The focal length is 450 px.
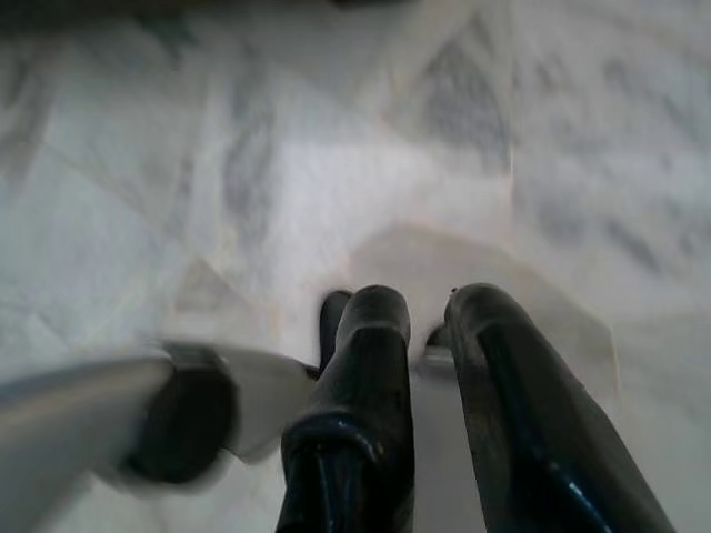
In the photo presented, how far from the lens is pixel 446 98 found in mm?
582

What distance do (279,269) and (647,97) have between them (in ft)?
1.675

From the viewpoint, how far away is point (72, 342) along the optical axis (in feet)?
2.524

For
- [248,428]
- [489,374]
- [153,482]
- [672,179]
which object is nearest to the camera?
[489,374]

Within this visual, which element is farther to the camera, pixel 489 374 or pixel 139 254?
pixel 139 254

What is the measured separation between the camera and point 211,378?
0.301 meters

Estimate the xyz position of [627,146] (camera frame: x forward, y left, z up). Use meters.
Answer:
(0.529, -0.325, 0.138)

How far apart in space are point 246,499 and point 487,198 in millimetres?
551

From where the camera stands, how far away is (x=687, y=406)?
516 millimetres

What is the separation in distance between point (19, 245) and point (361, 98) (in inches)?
27.17

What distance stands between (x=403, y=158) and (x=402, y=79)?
0.349ft

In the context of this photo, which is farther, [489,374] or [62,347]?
[62,347]

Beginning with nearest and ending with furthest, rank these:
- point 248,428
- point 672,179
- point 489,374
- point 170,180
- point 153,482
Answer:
point 489,374, point 153,482, point 248,428, point 672,179, point 170,180

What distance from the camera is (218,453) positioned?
0.312 meters

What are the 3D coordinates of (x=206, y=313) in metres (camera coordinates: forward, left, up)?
(0.677, 0.224, -0.078)

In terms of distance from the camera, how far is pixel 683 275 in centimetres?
51.6

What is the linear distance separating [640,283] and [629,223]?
72mm

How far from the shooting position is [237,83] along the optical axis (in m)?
0.677

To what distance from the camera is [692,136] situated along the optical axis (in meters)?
0.511

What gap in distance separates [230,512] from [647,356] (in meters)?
0.611

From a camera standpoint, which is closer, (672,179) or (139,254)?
(672,179)

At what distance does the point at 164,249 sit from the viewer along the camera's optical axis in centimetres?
70.3

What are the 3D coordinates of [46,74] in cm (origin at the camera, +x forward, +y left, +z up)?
(84.9, 58.5, 35.6)
